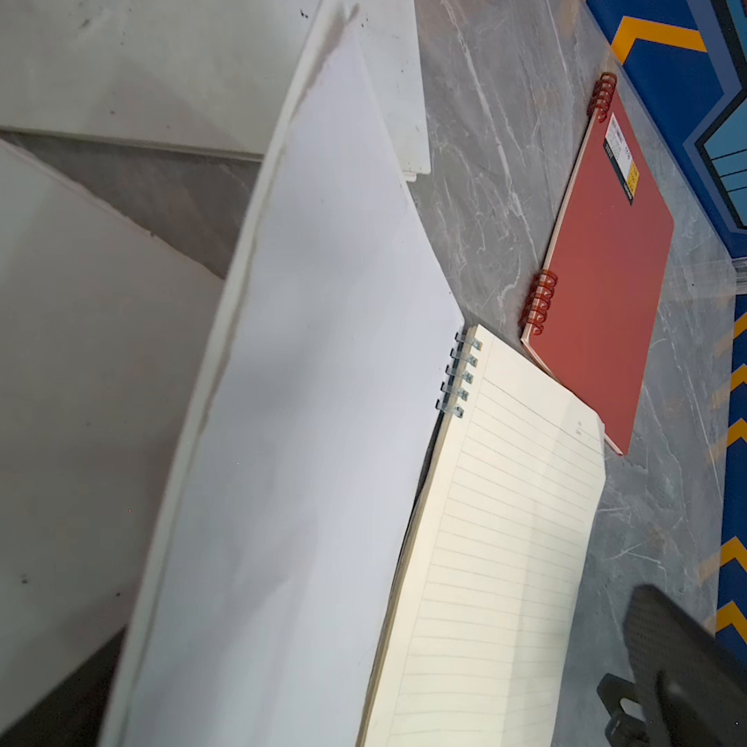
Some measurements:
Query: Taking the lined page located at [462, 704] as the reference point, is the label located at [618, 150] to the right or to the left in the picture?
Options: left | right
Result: right
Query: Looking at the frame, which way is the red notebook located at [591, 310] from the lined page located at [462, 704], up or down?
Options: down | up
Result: up
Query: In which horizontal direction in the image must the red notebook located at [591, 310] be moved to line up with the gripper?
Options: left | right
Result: left
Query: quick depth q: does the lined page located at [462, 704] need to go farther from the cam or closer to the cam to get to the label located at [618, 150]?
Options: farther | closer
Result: farther
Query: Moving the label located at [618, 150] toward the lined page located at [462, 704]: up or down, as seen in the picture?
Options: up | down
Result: down
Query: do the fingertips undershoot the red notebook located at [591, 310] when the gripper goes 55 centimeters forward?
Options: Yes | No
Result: No
